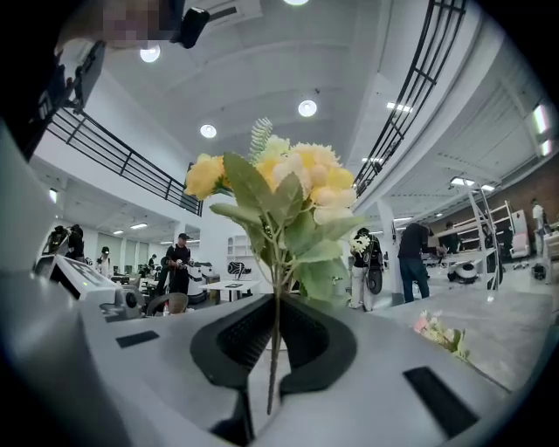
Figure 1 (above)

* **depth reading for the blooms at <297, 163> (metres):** 0.11
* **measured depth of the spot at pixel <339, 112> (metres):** 2.93
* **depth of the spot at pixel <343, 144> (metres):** 3.96
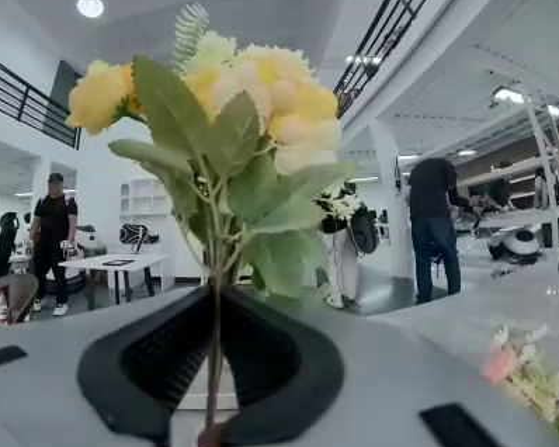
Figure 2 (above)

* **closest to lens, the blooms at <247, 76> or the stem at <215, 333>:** blooms
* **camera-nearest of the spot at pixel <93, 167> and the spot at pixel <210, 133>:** spot at pixel <210, 133>
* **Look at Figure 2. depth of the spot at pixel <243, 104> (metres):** 0.09
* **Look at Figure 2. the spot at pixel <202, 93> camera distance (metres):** 0.09
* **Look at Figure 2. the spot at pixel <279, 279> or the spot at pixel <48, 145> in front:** spot at pixel <279, 279>
